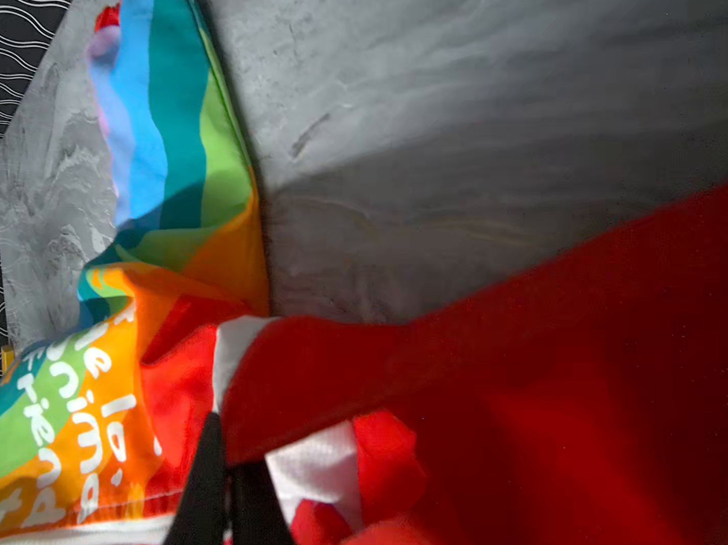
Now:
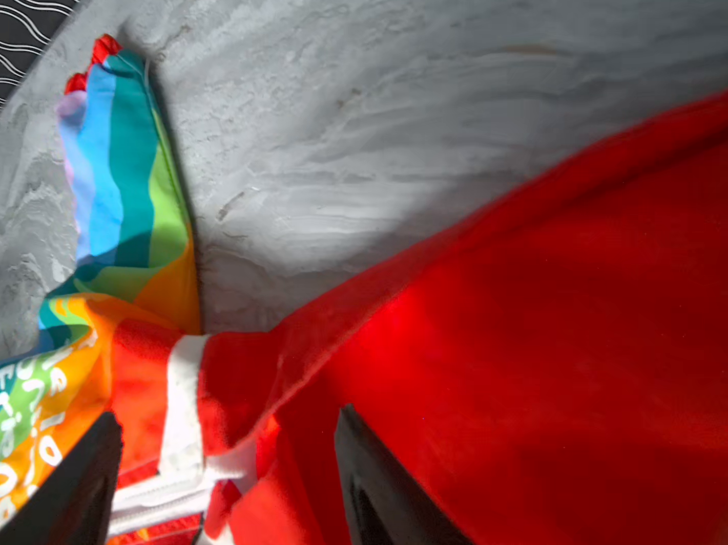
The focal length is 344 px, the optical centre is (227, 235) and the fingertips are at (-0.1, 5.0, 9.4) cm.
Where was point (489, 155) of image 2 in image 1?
out of view
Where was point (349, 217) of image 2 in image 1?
[514, 121]
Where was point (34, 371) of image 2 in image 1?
[64, 351]
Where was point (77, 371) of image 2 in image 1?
[120, 349]
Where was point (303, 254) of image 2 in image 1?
[427, 186]
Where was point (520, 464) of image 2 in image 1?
out of view
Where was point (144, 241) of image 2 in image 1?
[194, 195]
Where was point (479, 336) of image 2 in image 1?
out of view
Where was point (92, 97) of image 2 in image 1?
[126, 26]
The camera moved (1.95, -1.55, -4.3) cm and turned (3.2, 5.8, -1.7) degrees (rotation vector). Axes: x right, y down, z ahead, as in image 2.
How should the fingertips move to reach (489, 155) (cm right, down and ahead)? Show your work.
Same point in image 1: out of view, so can't triangulate
Estimated depth ≈ 11.9 cm
Right of the camera ≈ 9.1 cm
Down from the camera ≈ -2.6 cm
Offset = (right, down, depth) - fingertips = (9.1, -2.6, 11.9) - (-0.1, 5.0, 9.4) = (9.2, -7.6, 2.5) cm
Is that point where the fingertips would close? no
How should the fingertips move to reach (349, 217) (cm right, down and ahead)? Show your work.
Same point in image 1: (514, 121)
Lens distortion: small
Without the rotation = (514, 121) rotated by (-3.2, -5.8, 1.7) degrees = (458, 157)
Disparity in x = 458 - 349 = 109 px
Pixels from centre = 458 - 227 = 231 px
Depth = (focal length · move right - pixels from centre · move ahead) / disparity = (344 · 1.95 - 231 · (-4.3)) / 109 = (670.8 - (-993.3)) / 109 = 1664.1 / 109 = 15.3 cm
Right of the camera = (x - centre x) · depth / focal length = (349 - 227) · 15.3 / 344 = 5.4 cm
Down from the camera = (y - centre y) · depth / focal length = (217 - 235) · 15.3 / 344 = -0.8 cm
Offset = (right, down, depth) - fingertips = (5.4, -0.8, 15.3) - (-0.1, 5.0, 9.4) = (5.5, -5.8, 5.9) cm
Is that point where the fingertips would close? no
